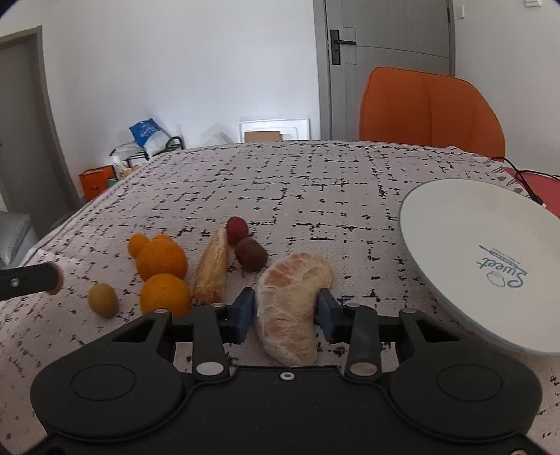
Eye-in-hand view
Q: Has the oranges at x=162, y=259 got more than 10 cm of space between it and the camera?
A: yes
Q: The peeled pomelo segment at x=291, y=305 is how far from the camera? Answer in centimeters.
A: 11.9 cm, roughly.
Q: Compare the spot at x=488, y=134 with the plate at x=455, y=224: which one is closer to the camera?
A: I'd say the plate at x=455, y=224.
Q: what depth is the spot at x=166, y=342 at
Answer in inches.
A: Roughly 2.9 in from the viewpoint.
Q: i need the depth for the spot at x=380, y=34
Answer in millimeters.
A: I'd say 1157 mm.
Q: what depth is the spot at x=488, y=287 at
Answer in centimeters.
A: Depth: 15.3 cm.
